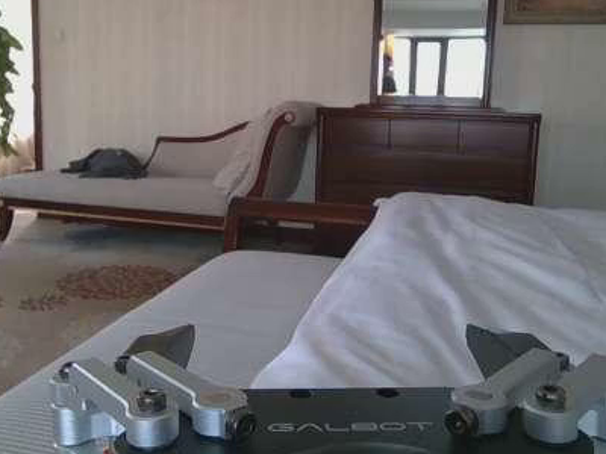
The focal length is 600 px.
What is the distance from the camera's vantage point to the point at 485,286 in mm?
893

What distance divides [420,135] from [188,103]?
1.58 meters

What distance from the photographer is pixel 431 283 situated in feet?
2.91

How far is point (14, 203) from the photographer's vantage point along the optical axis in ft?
11.29

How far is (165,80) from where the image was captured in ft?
12.67

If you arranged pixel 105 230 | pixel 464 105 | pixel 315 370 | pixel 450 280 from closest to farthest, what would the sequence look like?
pixel 315 370 → pixel 450 280 → pixel 464 105 → pixel 105 230

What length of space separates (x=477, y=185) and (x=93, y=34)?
267.9cm

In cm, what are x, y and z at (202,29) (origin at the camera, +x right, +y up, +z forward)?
(-64.3, 126.3, 374.6)

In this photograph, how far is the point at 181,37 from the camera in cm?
378.6

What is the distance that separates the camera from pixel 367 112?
315.2cm

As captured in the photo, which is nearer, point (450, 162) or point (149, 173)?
point (450, 162)

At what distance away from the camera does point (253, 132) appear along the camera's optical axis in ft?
10.49

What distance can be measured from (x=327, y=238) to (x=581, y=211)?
1884 mm

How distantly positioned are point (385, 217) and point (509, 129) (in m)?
1.81

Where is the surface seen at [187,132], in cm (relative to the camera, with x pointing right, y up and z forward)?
(-76.0, 62.3, 389.0)

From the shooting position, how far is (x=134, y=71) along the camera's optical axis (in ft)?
12.80

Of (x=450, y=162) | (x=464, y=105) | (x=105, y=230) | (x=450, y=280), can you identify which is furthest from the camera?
(x=105, y=230)

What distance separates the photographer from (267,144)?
9.952 ft

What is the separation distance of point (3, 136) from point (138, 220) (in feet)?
7.42

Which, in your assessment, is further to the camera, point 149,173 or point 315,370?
point 149,173

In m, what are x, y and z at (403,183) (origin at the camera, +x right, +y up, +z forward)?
(0.535, 0.232, 3.172)

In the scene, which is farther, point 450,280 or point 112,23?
point 112,23

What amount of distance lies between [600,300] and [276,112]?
2.38 meters
